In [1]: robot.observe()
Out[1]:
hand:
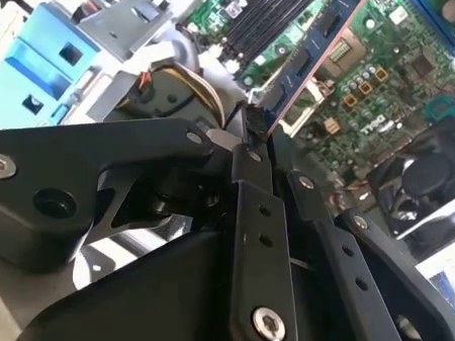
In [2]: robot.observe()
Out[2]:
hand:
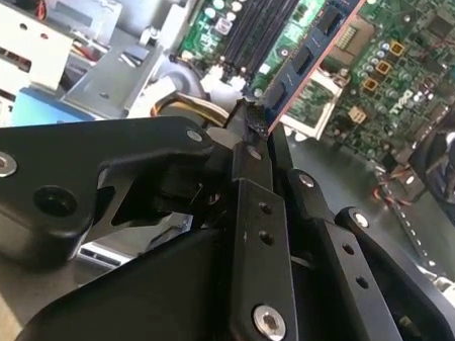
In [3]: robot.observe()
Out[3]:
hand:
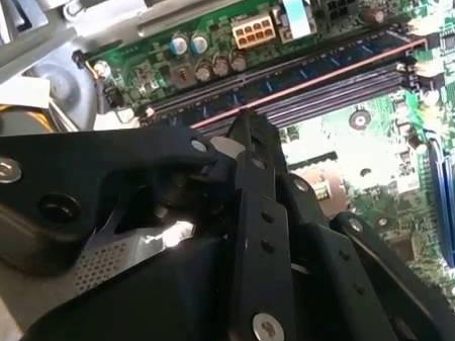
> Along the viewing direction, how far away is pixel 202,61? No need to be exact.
The depth is 20 cm.
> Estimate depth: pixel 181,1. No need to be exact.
Pixel 181,1 sits about 20 cm away.
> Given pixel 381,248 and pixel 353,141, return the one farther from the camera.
The more distant is pixel 353,141.
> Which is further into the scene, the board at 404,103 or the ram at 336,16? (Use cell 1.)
It would be the board.
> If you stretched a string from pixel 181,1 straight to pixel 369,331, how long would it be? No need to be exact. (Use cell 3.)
That's roughly 17 cm.
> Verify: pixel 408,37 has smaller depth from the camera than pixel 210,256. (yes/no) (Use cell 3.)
no
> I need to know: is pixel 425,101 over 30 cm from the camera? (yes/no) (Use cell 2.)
yes
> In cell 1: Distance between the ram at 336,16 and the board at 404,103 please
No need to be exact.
Roughly 28 cm.
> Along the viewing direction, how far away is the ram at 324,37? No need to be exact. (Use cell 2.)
I'd estimate 15 cm.
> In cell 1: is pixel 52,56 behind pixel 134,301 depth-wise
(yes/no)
yes
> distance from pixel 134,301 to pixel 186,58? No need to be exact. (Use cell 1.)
It's about 35 cm.
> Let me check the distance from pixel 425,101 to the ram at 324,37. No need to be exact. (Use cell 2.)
approx 27 cm
